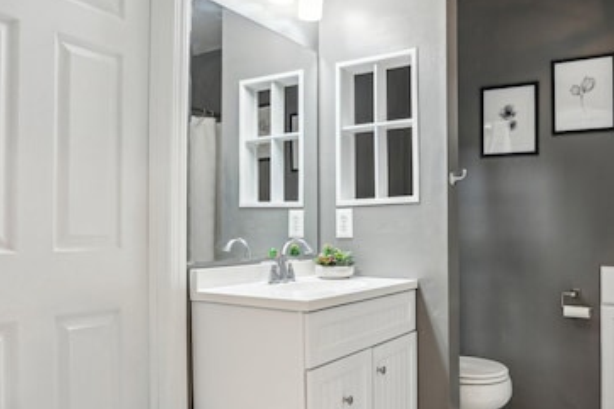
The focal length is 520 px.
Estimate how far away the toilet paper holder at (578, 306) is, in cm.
264.5
